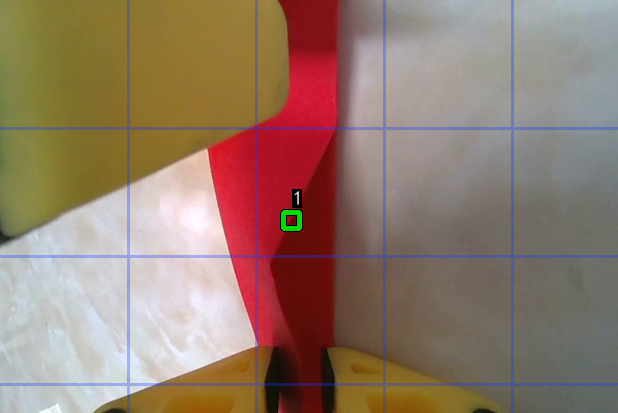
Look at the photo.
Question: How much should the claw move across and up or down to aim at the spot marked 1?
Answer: Left: 3 mm; up: 32 mm

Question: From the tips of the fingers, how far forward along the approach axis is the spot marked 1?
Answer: Approx. 12 mm

